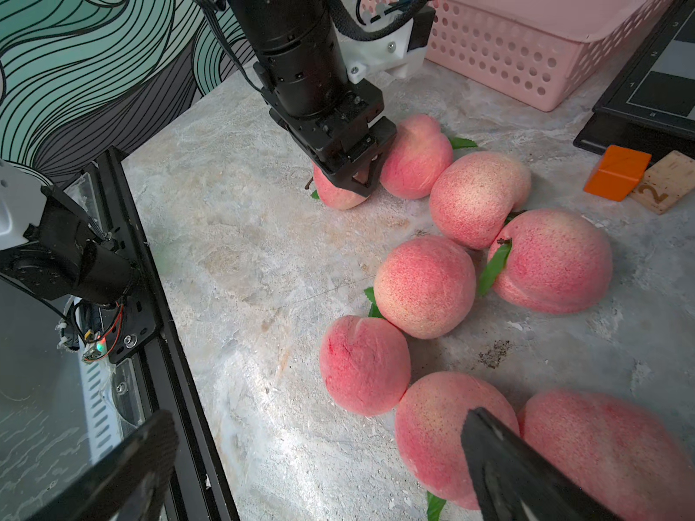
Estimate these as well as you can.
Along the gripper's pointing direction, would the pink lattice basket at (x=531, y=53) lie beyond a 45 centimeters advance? No
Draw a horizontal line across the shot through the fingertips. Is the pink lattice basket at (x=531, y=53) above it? Yes
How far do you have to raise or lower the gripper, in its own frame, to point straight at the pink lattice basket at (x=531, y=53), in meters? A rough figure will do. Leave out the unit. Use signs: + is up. 0.13
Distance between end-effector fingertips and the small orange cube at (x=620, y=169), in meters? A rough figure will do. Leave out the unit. 0.32
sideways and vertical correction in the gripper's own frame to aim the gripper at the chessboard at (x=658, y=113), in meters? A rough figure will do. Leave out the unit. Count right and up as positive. [0.29, 0.08]
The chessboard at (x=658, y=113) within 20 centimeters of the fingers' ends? No
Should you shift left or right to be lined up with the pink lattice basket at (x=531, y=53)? right
